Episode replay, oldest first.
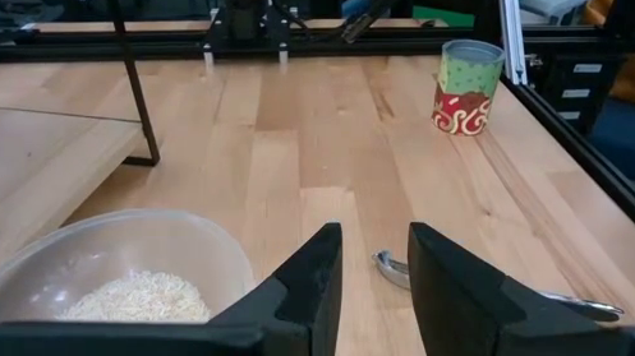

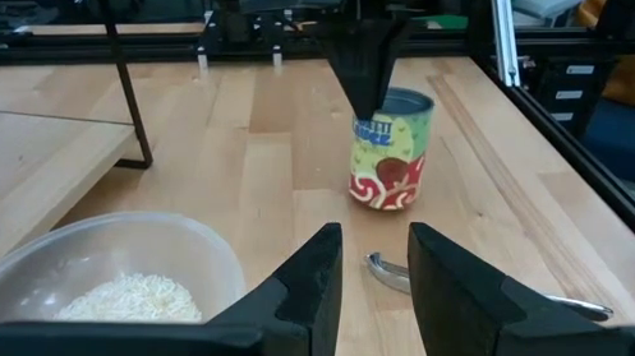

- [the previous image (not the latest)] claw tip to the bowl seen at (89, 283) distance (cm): 23.6
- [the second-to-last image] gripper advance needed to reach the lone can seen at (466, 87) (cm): 32.4
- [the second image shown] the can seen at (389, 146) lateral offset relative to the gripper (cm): 3.0 right
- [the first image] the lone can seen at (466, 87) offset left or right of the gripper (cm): 12.2 right
